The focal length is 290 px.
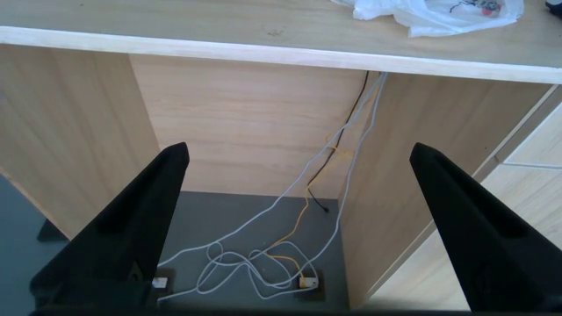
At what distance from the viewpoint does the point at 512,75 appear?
1.140 feet

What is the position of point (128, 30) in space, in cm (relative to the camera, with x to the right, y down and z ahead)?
(-16.9, -14.7, 30.6)

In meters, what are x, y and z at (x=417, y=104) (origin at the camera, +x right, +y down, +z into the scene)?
(0.323, -0.154, 0.717)

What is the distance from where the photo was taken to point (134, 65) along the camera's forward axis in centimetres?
90.7

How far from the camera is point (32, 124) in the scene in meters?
0.569

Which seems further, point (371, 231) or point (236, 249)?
point (236, 249)

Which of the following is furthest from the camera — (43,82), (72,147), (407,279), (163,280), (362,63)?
(163,280)

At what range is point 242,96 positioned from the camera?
993 mm

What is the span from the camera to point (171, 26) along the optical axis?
315 mm

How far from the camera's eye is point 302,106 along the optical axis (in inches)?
40.19

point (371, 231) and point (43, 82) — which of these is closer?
point (43, 82)

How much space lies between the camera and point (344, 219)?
128.4cm

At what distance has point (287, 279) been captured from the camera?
118.2 cm

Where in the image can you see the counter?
(219,44)

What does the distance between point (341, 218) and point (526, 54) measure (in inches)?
41.12

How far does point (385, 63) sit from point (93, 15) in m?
0.337

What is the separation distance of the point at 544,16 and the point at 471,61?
22.5 centimetres

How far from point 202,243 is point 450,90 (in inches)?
41.95
